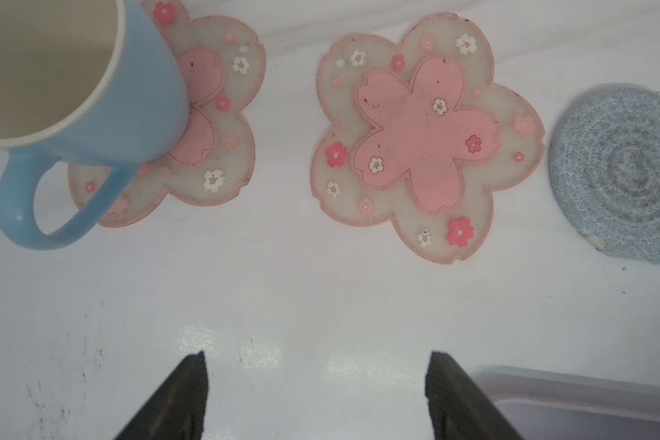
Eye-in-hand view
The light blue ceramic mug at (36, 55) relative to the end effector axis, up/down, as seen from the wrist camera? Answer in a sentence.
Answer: In the end effector frame, the vertical misalignment between the approach axis and the light blue ceramic mug is 2.2 inches up.
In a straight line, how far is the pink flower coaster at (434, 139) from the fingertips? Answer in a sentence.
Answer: The distance separating the pink flower coaster at (434, 139) from the fingertips is 6.8 inches.
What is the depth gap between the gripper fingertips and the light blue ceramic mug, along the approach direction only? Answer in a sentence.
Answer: For the fingertips to be even with the light blue ceramic mug, the arm must advance 4.8 inches.
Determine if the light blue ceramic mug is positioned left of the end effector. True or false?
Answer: True.
